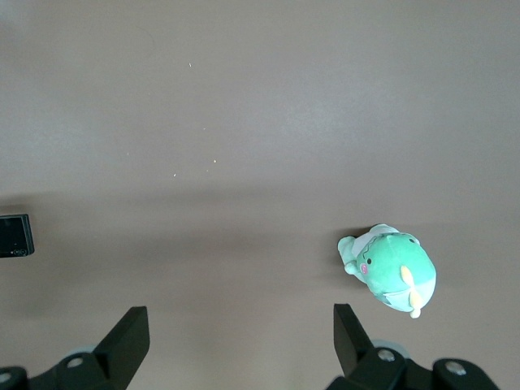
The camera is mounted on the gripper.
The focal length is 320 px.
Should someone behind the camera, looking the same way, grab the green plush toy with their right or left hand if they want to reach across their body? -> left
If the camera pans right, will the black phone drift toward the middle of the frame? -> no
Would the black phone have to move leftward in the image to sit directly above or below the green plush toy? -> no
